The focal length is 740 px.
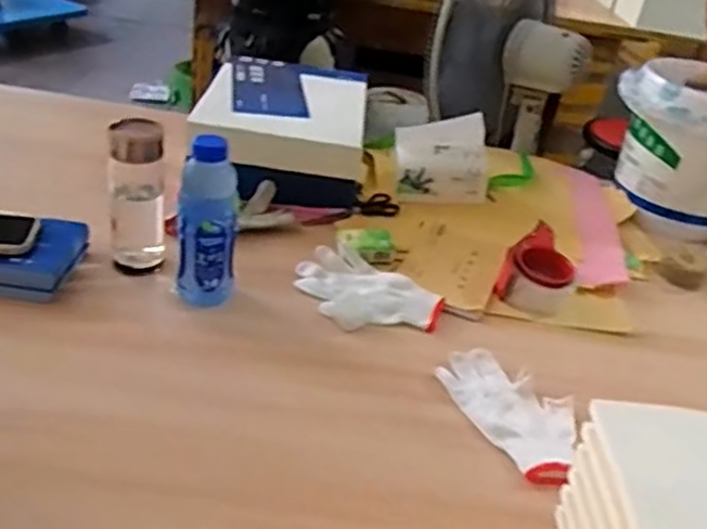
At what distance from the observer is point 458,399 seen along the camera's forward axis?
2.602 ft

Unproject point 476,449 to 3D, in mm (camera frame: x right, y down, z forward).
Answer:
(124, 187, 743)

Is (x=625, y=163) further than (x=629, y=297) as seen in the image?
Yes

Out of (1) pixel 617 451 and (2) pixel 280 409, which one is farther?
(2) pixel 280 409

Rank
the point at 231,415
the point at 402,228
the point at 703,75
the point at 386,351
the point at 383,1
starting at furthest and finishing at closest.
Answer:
1. the point at 383,1
2. the point at 703,75
3. the point at 402,228
4. the point at 386,351
5. the point at 231,415

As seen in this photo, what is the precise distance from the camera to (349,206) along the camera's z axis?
110.7cm

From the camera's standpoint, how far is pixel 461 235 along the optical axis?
1.058 meters

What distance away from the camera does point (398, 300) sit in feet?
3.008

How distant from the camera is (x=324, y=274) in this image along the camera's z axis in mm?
941

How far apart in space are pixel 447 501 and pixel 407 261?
0.394 m

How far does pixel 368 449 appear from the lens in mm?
721

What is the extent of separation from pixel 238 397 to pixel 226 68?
67.2cm

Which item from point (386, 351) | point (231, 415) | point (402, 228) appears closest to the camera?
point (231, 415)

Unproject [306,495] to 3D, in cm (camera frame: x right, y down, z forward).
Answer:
(-4.2, 20.8, 66.0)

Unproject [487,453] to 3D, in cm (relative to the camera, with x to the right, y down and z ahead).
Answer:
(13.4, 19.0, 74.0)

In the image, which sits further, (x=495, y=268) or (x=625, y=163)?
(x=625, y=163)

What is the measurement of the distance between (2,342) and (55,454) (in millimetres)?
199

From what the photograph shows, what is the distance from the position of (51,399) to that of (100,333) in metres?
0.110

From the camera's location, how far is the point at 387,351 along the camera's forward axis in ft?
2.778

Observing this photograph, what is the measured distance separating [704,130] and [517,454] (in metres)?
0.643

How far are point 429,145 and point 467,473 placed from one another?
547 millimetres

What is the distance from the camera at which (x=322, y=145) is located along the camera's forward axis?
3.452ft

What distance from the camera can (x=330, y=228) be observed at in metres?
1.032
